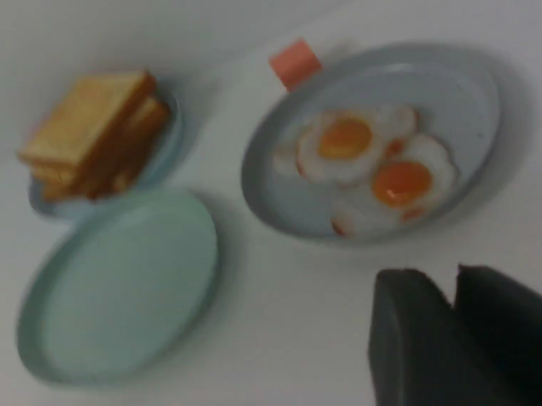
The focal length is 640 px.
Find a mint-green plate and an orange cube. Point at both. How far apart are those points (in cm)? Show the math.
Mint-green plate: pixel (120, 285), depth ~ 52.3 cm
Orange cube: pixel (294, 62), depth ~ 53.4 cm
Gap across the image ~ 23.2 cm
Depth gap = 53.4 - 52.3 = 1.1 cm
Straight-line distance = sqrt(gap across the image**2 + depth gap**2) = sqrt(23.2**2 + 1.1**2) = 23.2 cm
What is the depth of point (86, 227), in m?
0.576
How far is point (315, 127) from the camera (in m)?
0.503
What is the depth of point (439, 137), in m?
0.439
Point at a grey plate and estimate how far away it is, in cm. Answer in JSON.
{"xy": [464, 100], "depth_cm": 44.5}
